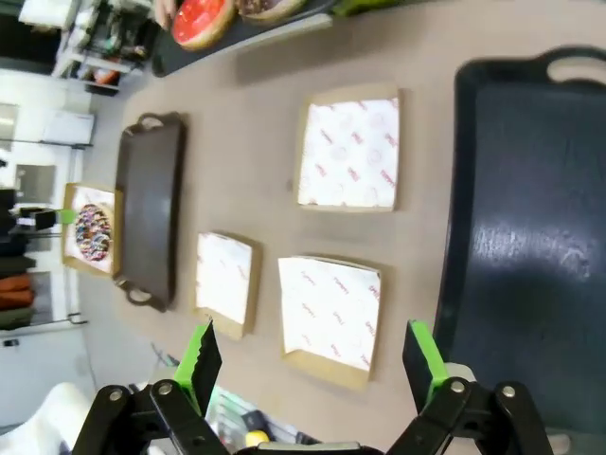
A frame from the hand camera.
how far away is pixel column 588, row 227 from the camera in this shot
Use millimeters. Somewhere near 247 mm.
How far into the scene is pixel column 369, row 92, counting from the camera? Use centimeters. Close to 39 cm.
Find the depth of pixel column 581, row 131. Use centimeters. It's roughly 25 cm from the lens.
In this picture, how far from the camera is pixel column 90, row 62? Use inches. Somewhere near 85 in.
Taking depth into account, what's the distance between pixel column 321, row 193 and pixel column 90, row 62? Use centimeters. Best guess: 283 cm.
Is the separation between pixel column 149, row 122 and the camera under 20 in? no
